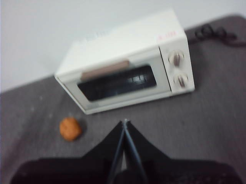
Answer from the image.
Operator: Which way to the potato near (70,128) from the tool tip, left or right? Format: JSON
Robot: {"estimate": "left"}
Operator: Which side of the fingers is the oven near (127,63) on, and how far over, in m? Format: JSON Positive means right.
Robot: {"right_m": 0.003}
